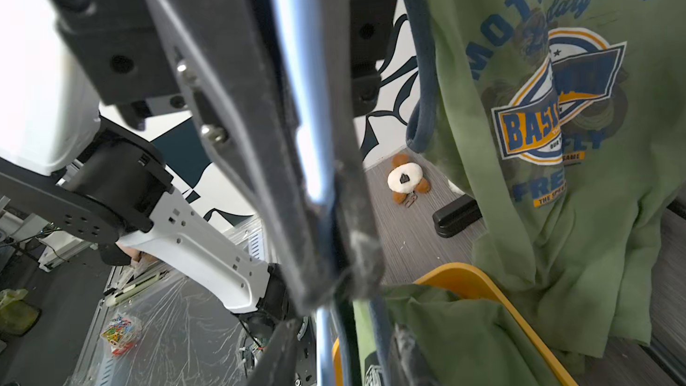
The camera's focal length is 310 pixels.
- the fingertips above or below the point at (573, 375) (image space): above
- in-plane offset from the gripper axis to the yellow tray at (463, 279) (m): 0.153 right and 0.249 down
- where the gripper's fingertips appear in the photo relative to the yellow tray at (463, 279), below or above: below
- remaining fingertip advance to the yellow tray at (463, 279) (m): 0.261
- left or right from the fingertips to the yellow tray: right
